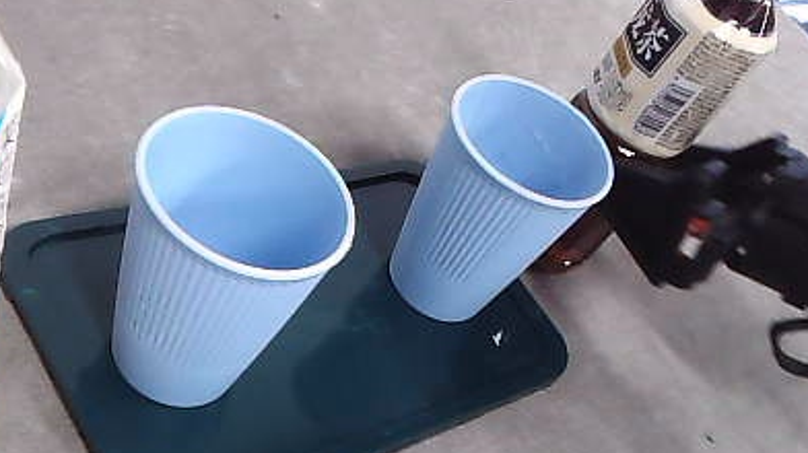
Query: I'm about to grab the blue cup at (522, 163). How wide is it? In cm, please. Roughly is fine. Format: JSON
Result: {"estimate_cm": 7}
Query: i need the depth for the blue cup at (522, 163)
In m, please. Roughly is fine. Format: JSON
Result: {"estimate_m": 0.48}
